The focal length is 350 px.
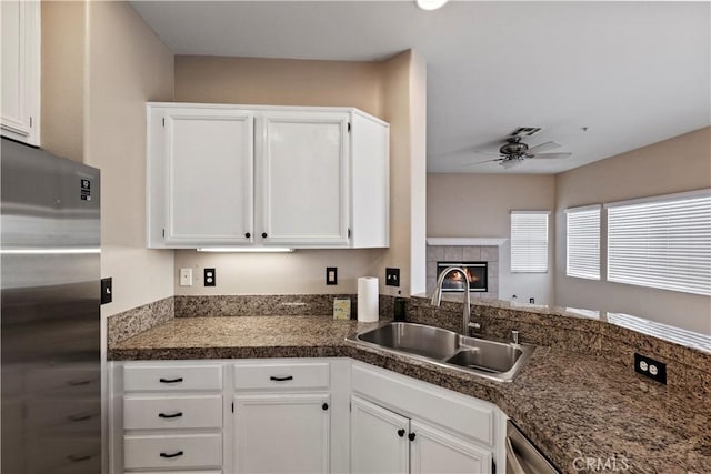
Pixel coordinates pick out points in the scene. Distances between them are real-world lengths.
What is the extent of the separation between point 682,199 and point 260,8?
493 cm

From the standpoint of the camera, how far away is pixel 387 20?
6.47 ft

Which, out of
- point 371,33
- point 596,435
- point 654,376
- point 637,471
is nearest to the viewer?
point 637,471

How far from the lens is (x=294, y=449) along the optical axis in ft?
5.67

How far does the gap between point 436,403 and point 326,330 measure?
0.77 m

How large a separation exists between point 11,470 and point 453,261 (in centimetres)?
588

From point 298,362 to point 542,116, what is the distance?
339 centimetres

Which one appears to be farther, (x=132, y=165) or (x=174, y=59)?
(x=174, y=59)

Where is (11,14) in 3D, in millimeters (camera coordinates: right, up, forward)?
(-1265, 818, 1296)

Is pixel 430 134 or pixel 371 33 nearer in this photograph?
pixel 371 33

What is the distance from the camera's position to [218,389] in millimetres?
1695

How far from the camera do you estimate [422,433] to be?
1475 millimetres

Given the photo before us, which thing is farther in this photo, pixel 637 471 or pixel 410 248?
pixel 410 248

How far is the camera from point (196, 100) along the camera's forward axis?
2.36 metres

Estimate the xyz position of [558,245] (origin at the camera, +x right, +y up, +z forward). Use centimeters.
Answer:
(374, -16, 650)

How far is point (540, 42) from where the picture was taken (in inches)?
86.3

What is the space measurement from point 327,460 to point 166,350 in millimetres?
950

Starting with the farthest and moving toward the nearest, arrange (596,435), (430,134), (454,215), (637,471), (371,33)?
(454,215), (430,134), (371,33), (596,435), (637,471)

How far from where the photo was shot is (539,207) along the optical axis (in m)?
6.54

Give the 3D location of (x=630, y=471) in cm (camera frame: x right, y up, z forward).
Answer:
(59, -50, 75)

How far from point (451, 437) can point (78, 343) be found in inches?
59.2

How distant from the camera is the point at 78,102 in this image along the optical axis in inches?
60.2

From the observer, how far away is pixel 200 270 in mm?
2350
